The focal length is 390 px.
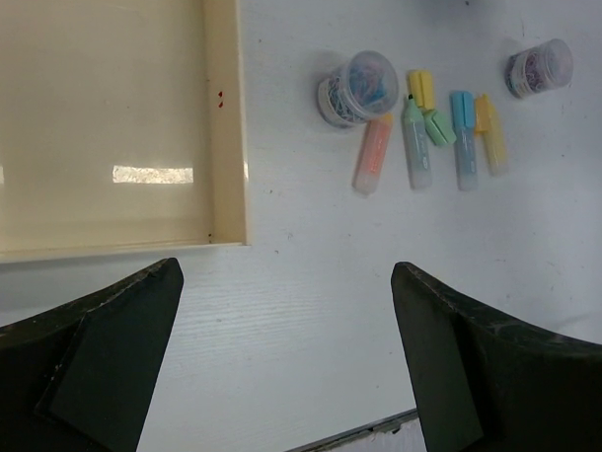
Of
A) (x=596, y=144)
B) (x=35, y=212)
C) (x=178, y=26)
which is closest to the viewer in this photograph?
(x=35, y=212)

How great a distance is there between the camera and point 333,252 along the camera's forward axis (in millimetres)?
387

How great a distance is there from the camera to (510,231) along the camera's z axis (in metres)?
0.51

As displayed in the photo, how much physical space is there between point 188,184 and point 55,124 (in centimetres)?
10.3

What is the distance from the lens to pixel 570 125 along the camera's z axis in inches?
22.82

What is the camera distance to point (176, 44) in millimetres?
317

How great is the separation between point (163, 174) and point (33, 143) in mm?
91

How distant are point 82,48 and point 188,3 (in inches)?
3.72

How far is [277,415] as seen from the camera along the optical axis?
35.9 cm

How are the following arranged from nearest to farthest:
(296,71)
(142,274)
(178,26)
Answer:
1. (142,274)
2. (178,26)
3. (296,71)

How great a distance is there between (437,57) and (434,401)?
1.462 ft

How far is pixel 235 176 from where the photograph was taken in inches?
11.27

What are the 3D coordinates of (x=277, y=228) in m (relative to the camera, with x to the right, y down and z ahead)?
(-0.021, 0.002, 0.360)

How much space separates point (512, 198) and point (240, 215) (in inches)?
15.89

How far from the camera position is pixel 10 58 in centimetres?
26.5

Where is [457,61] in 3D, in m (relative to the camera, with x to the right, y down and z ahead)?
(0.190, -0.200, 0.469)

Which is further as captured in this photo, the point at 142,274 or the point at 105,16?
the point at 105,16

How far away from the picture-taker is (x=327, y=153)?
1.260 ft

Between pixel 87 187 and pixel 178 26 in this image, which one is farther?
pixel 178 26

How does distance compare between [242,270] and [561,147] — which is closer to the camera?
[242,270]

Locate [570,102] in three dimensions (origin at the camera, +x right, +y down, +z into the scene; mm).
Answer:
(407, -187, 580)

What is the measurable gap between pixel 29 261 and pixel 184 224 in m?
0.11

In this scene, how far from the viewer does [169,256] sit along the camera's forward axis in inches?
12.31
